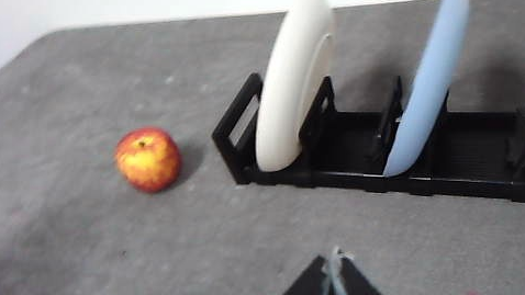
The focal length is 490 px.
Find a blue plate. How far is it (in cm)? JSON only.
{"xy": [439, 59], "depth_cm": 38.8}
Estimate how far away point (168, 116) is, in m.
0.711
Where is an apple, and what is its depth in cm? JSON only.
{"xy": [148, 160], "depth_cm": 56.5}
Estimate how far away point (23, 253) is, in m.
0.580
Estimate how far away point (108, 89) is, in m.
0.802
